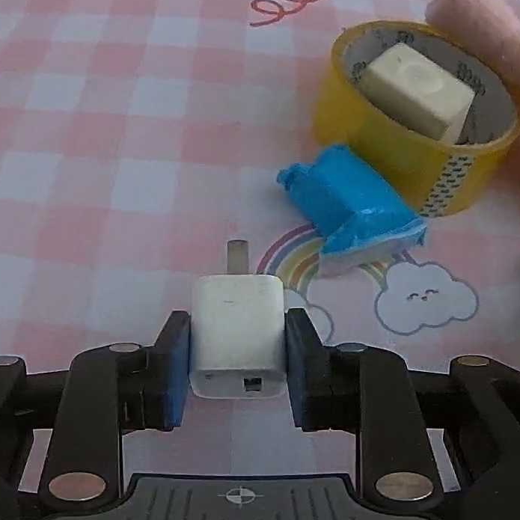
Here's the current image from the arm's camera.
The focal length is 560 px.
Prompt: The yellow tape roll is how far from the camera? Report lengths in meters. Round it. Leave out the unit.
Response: 0.21

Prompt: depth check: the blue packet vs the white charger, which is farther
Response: blue packet

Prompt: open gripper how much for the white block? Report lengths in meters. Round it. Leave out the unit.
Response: 0.04

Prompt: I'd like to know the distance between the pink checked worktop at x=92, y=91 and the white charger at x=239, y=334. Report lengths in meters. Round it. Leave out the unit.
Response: 0.17

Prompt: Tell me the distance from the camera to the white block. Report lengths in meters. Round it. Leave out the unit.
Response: 0.21

